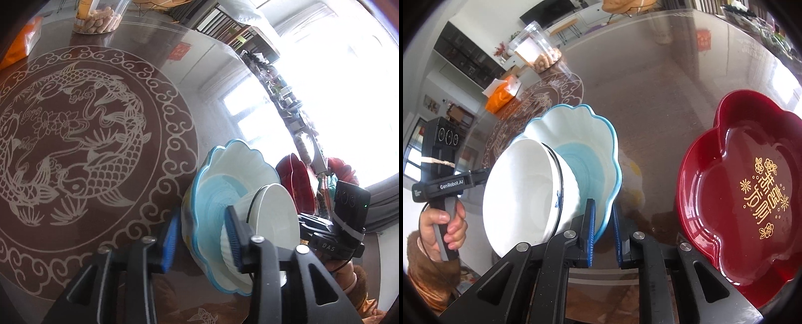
[INFO] the surface at (163, 300) camera range: 113 mm
[INFO] closer to camera (the brown disc at (82, 140) vs the surface at (321, 195)): The brown disc at (82, 140)
[INFO] camera-to-surface at (264, 250) distance: 66 mm
